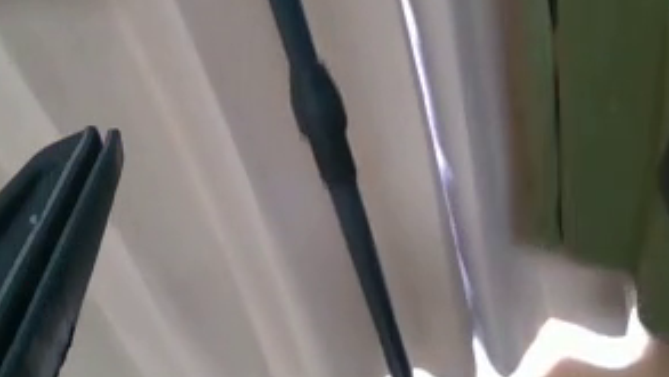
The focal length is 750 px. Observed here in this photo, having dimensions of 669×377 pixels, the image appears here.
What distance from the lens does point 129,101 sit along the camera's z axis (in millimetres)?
754

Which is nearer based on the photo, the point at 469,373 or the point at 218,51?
the point at 218,51

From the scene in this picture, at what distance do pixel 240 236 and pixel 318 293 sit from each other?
154 mm

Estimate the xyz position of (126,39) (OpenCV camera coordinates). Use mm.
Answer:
(-198, -142, 704)

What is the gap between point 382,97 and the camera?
2.577 ft

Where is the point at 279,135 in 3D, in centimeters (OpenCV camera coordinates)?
(-6.0, -5.8, 80.9)

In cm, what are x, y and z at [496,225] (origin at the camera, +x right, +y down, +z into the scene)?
(20.1, 4.5, 91.9)

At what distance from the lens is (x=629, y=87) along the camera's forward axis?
530 mm

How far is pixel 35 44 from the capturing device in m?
0.697

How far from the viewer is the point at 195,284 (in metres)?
0.958

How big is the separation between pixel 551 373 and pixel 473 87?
2.012 ft

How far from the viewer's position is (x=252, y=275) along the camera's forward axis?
945 millimetres

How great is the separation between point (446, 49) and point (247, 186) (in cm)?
26.9

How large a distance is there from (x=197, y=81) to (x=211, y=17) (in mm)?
74

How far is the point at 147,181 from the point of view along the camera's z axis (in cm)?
83.2

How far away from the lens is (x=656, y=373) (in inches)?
45.55

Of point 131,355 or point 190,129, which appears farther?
point 131,355

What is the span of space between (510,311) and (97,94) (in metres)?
0.632

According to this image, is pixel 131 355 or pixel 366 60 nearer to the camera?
pixel 366 60

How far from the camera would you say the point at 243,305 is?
38.88 inches

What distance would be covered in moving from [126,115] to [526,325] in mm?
648
